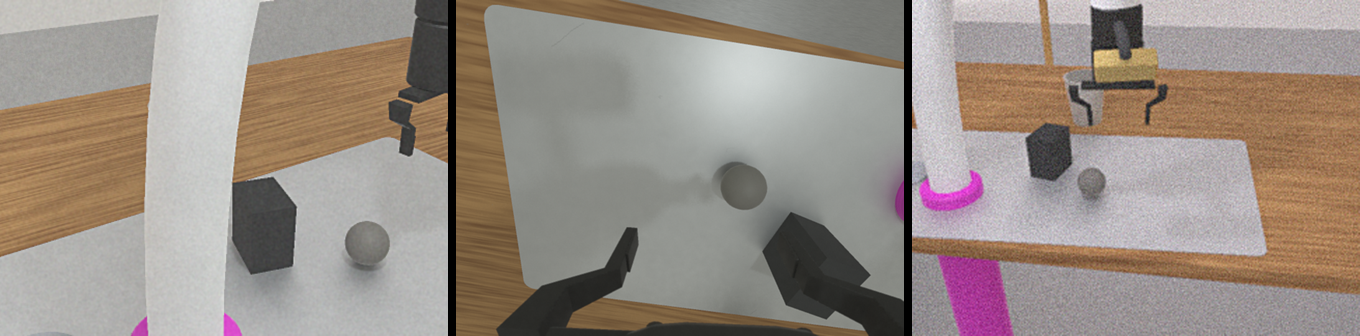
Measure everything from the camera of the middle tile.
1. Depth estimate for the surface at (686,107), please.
21.0cm
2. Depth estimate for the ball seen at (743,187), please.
19.4cm
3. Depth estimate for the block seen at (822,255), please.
18.8cm
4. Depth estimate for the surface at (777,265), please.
23.4cm
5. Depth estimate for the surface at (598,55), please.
19.6cm
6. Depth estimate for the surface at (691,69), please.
19.8cm
